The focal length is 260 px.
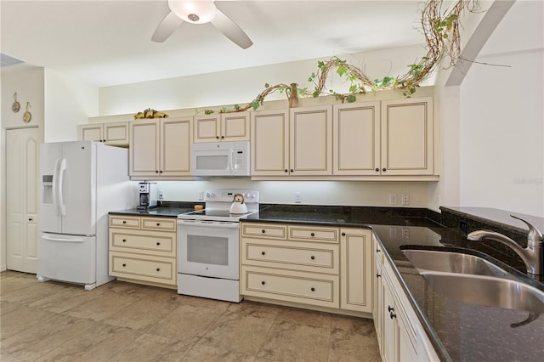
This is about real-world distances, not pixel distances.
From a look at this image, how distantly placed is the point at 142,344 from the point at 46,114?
3333mm

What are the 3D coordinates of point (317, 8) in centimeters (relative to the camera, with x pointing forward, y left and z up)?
(231, -40, 152)

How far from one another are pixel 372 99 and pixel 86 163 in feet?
11.2

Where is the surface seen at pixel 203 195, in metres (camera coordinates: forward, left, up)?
(3.63, 0.95, -0.21)

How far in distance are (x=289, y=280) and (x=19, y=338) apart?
92.1 inches

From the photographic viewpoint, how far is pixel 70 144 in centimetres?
325

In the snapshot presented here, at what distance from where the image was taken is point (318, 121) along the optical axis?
283 cm

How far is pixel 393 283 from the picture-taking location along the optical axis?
138 cm

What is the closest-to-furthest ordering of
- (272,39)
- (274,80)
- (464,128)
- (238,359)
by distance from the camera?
(238,359)
(464,128)
(272,39)
(274,80)

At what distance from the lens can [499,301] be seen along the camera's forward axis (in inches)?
44.9

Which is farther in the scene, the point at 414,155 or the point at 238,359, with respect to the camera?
the point at 414,155

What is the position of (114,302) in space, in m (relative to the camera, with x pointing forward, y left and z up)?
(2.83, 1.70, -1.31)

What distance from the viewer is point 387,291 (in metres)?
1.56

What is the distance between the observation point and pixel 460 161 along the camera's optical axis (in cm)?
229

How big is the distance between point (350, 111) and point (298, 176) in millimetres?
866

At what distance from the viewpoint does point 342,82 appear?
311cm

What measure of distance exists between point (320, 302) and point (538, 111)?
2505mm

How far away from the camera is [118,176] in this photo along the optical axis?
350 centimetres

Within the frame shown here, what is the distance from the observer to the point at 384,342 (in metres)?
1.67

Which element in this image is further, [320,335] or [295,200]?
[295,200]

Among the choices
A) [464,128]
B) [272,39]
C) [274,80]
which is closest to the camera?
[464,128]

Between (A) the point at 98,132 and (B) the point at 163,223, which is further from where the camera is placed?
(A) the point at 98,132

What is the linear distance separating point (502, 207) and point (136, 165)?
407 cm
